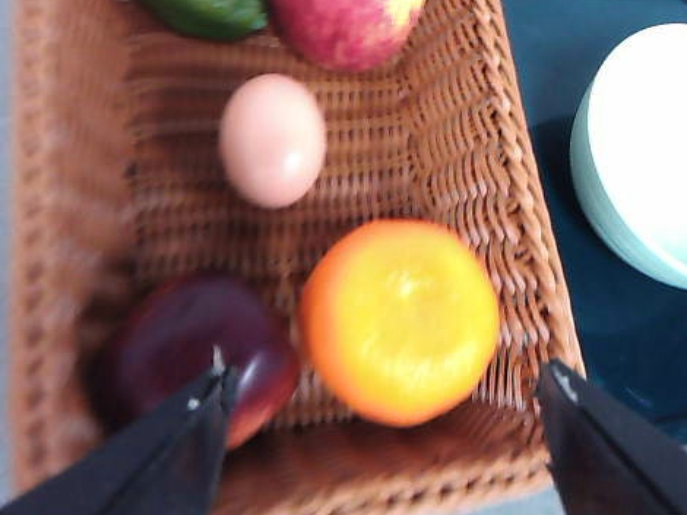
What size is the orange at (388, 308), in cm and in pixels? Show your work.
Actual size ≈ 7.4 cm
Opposite edges: (330, 250), (469, 389)
Apparent size = √((469 − 330)² + (389 − 250)²) = 197 px
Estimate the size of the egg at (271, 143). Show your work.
Actual size ≈ 5.7 cm
Opposite edges: (271, 73), (271, 207)
Apparent size = 207 − 73 = 134 px
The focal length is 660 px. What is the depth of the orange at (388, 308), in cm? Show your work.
Depth = focal length × actual size ÷ apparent size = 660 × 7.4 ÷ 197 = 24.8 cm
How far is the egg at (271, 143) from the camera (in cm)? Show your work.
Depth = focal length × actual size ÷ apparent size = 660 × 5.7 ÷ 134 = 28.1 cm
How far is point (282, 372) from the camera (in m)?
0.229
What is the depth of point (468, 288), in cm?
24.8
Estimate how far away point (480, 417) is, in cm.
27.0
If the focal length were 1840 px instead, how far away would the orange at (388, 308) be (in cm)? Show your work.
Depth = focal length × actual size ÷ apparent size = 1840 × 7.4 ÷ 197 = 69.1 cm
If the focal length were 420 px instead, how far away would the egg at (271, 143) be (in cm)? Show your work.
Depth = focal length × actual size ÷ apparent size = 420 × 5.7 ÷ 134 = 17.9 cm
